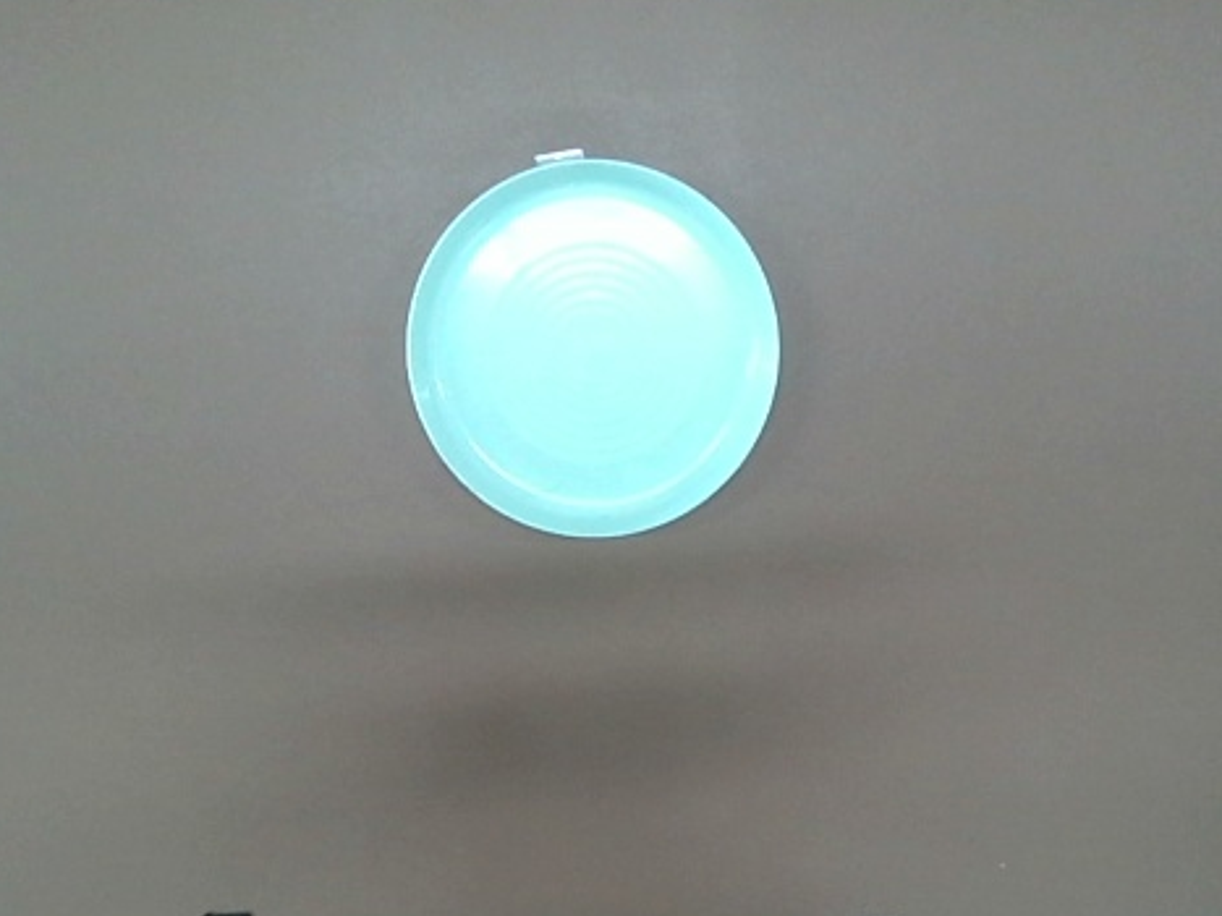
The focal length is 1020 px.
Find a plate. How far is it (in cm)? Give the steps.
Pixel: (595, 317)
Edges: (592, 160), (592, 535)
Span in pixels = 535 - 160 = 375 px
Actual span ≈ 18.5 cm
Depth = focal length * actual span / span in pixels = 1020 * 18.5 / 375 = 50.3 cm
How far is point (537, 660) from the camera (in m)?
0.552
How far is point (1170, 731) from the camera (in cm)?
57.4
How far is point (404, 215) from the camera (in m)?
0.504
